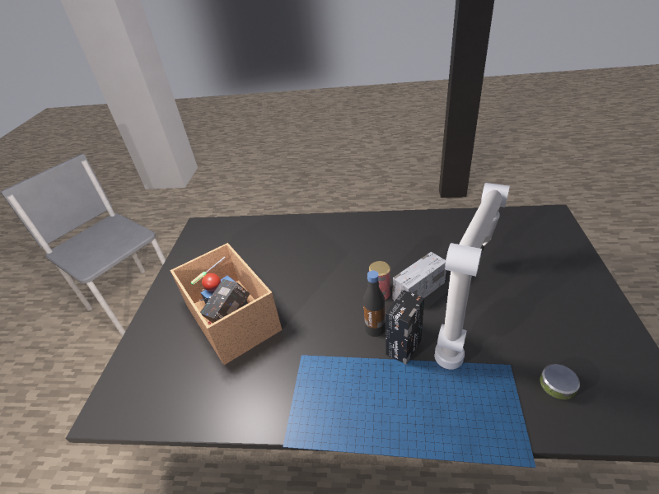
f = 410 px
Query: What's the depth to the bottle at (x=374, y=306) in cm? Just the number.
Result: 114
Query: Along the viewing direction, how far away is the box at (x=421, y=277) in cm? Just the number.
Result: 126
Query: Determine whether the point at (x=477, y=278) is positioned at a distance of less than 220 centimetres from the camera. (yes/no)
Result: yes
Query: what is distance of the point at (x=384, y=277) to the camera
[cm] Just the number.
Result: 126
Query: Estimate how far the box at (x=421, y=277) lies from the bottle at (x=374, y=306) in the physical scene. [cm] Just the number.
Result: 21
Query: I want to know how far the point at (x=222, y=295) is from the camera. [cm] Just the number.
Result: 122
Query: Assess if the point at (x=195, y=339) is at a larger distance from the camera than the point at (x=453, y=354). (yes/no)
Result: yes
